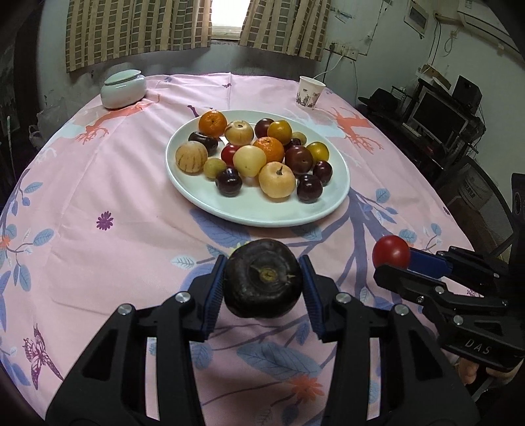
what's the real distance the paper cup @ (310, 91) to the lidded pale ceramic jar @ (123, 87) Around 484 millimeters
Please identify which of the dark purple round fruit and the white plate is nearest the camera. The dark purple round fruit
Which of the pink floral cloth and the lidded pale ceramic jar is the camera farther from? The lidded pale ceramic jar
